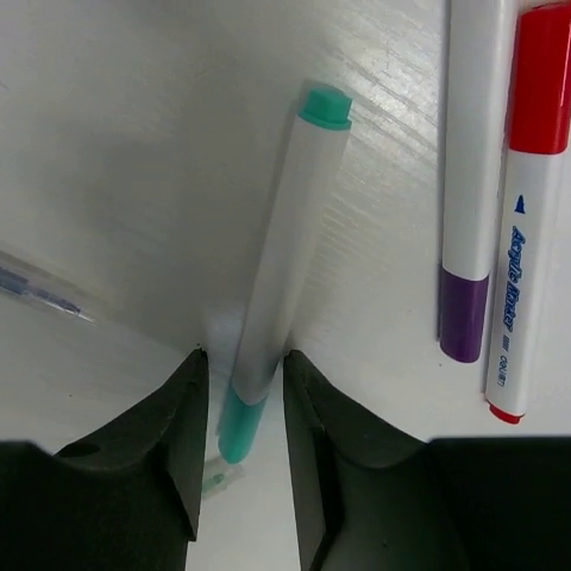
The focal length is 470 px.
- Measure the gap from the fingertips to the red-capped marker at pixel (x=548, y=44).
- 111 mm.
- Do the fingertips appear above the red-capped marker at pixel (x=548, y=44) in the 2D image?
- No.
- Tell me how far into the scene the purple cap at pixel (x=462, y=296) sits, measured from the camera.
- 130 mm.
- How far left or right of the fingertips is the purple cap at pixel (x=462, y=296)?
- Right by 61 mm.
